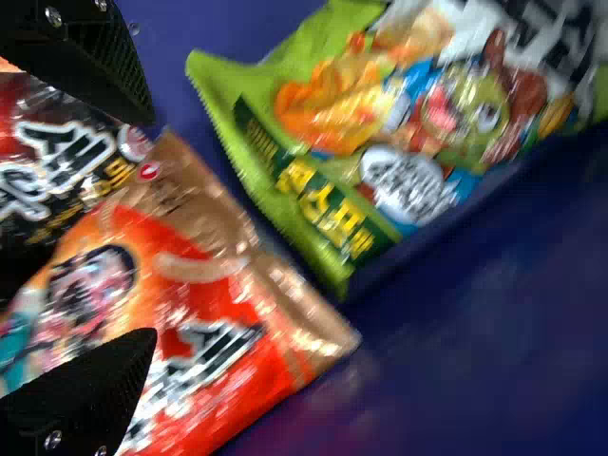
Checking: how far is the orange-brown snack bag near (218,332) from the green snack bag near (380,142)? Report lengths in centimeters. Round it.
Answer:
approximately 13 cm
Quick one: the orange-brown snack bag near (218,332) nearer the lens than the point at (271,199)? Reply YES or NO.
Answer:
YES
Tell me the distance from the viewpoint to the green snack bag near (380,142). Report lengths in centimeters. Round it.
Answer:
approximately 20 cm
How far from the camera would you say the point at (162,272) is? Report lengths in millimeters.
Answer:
approximately 196 mm
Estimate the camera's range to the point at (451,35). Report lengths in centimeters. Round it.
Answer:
approximately 18 cm
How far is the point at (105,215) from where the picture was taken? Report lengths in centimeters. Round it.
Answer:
approximately 21 cm
